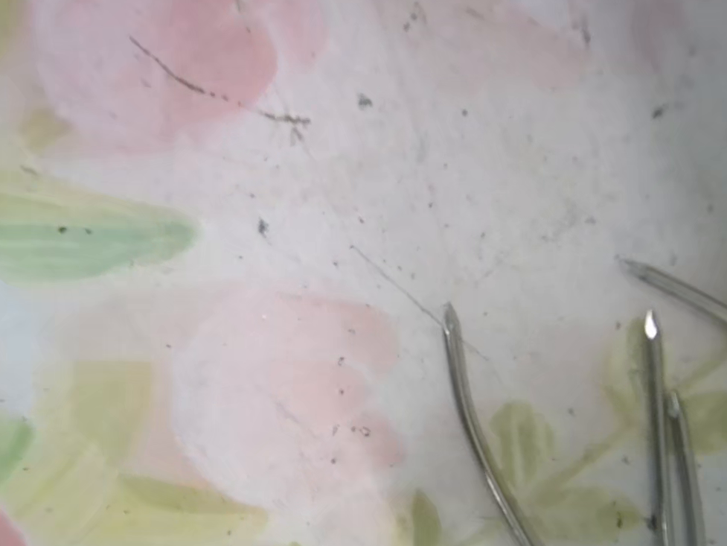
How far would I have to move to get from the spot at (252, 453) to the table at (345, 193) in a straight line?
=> Roughly 0.068 m in a straight line.
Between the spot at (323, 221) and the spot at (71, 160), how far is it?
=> It comes to 0.067 m.
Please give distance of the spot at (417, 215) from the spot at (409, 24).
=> Close to 0.038 m.
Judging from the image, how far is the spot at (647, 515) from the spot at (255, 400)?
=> About 0.099 m, straight-line.
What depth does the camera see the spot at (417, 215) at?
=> Its depth is about 0.117 m.
